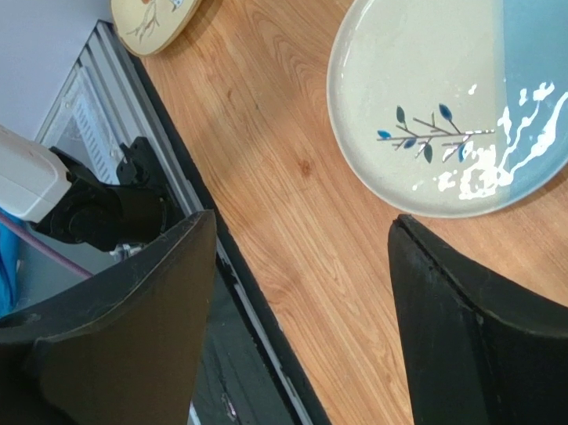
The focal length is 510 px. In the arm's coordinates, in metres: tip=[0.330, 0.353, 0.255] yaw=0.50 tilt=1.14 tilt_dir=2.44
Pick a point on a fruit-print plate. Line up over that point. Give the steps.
Fruit-print plate: pixel (469, 63)
Spot straight below the gripper: (525, 223)
Gap right in the image ≈ -0.027 m
Gap up in the image ≈ 0.113 m
Image right, in the arm's axes = (cos(yaw), sin(yaw)) = (cos(0.50), sin(0.50)) = (0.878, 0.479)
Image up, in the arm's axes = (-sin(yaw), cos(yaw)) = (-0.479, 0.878)
Move = gap right × image right + gap up × image up = -0.027 × (0.878, 0.479) + 0.113 × (-0.479, 0.878) = (-0.078, 0.086) m
New position = tip + move = (0.330, 0.353) + (-0.078, 0.086) = (0.252, 0.439) m
Length of the move = √((-0.078)² + 0.086²) = 0.116 m
Lined up before moving (within 0.02 m)? 0.116 ≥ 0.02, so no
